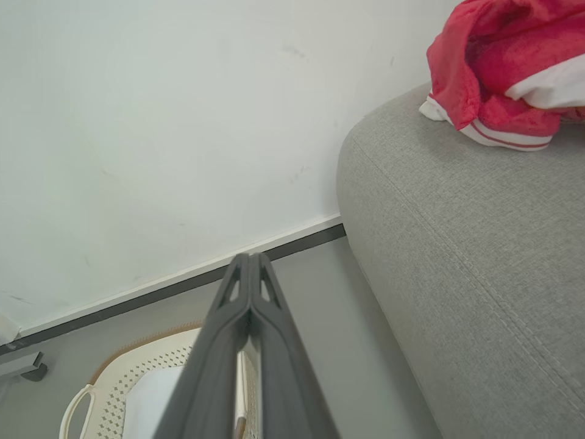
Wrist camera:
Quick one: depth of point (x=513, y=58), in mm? That's 244 mm.
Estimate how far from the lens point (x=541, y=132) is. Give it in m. 0.239 m or so.
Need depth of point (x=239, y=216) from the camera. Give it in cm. Its depth is about 69.4 cm.
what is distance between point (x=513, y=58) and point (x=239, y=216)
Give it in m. Straight line: 0.548 m.
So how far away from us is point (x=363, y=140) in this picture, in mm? Close to 426 mm.
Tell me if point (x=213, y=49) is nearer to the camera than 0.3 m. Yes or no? no
